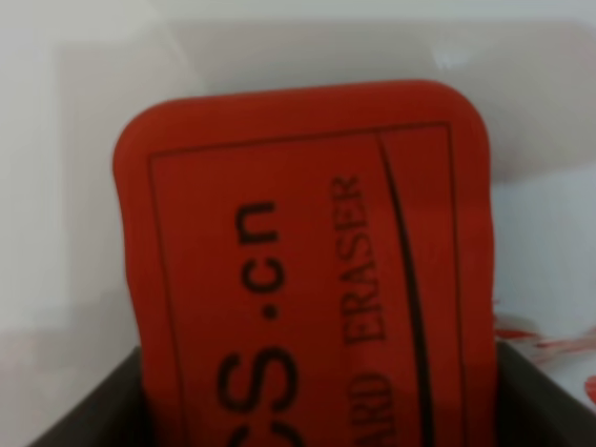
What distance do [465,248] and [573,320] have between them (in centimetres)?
4.3

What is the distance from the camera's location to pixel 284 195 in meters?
0.092

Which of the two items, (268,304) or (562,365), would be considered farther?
(562,365)

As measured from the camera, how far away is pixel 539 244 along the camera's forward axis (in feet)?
0.391

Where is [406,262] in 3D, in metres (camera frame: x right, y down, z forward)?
(0.016, 0.006, 0.095)

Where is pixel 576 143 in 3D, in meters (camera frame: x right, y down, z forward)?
(0.050, -0.014, 0.115)

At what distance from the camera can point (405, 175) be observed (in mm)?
93

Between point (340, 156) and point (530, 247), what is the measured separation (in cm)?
4.8

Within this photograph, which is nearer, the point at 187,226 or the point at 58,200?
the point at 187,226

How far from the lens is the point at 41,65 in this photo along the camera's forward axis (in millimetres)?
110

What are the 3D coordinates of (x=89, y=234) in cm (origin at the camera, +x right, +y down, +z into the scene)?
(-3.8, 0.2, 11.8)

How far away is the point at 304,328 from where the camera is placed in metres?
0.095

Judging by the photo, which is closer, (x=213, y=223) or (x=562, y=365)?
(x=213, y=223)

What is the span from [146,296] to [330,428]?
0.111 ft

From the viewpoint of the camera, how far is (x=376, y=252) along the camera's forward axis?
9.4 cm

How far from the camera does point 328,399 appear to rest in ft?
0.317

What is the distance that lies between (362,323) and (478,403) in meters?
0.023

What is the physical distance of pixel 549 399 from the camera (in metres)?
0.091

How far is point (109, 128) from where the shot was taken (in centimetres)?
11.3

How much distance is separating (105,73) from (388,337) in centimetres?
6.5
